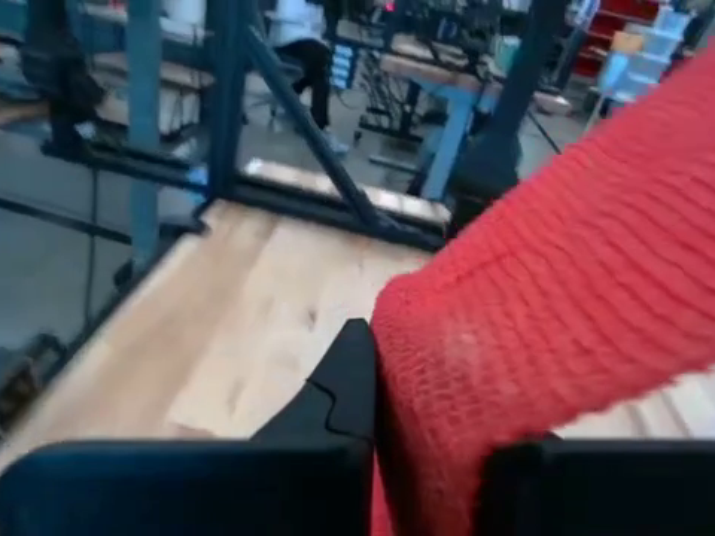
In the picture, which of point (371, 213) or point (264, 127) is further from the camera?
point (264, 127)

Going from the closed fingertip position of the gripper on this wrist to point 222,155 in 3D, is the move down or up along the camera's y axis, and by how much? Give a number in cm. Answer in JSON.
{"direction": "up", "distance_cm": 17.5}

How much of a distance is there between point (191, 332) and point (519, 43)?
484 mm

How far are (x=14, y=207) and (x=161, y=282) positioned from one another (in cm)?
180.6

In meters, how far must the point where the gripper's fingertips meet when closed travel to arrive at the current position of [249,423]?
0.309

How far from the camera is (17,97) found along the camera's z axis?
5.443 ft

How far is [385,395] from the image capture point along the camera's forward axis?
0.083 m

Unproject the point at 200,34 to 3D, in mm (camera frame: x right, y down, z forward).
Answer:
(-552, -817, 1645)

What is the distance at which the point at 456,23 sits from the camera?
2.698 m

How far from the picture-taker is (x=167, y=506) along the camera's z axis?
0.111 feet

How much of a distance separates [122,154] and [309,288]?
0.392m

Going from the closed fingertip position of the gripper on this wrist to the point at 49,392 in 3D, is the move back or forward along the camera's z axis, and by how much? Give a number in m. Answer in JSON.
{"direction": "forward", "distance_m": 0.251}

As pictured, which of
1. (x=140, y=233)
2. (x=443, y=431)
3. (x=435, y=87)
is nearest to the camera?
(x=443, y=431)

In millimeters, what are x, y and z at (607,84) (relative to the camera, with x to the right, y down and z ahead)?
(1871, -1384, 3730)

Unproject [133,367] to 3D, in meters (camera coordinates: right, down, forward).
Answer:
(-0.193, 0.085, 0.403)

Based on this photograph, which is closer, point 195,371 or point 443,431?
point 443,431

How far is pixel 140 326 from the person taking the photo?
445mm

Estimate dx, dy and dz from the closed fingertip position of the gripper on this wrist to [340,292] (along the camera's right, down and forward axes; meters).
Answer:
(-0.024, 0.011, 0.459)

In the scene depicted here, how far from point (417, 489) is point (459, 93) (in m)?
2.095

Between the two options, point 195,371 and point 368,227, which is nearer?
point 195,371

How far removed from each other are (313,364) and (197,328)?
119 mm

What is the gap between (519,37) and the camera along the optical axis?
1.850ft

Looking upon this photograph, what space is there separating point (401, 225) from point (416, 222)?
0.036 m

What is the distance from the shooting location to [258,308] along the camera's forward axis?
0.508 meters

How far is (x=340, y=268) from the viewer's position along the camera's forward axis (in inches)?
24.11

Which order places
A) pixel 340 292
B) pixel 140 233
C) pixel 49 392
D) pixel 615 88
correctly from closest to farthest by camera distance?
pixel 49 392, pixel 340 292, pixel 140 233, pixel 615 88

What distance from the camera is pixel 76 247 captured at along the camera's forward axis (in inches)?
68.60
